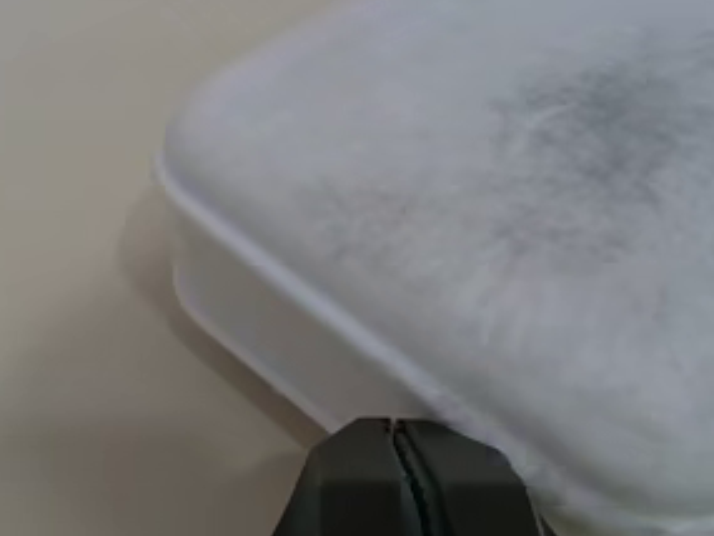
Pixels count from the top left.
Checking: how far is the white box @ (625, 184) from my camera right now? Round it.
11 centimeters
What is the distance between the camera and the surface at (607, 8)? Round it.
13 centimeters
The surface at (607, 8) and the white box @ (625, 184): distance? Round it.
3 centimeters
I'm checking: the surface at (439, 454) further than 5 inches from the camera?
nope
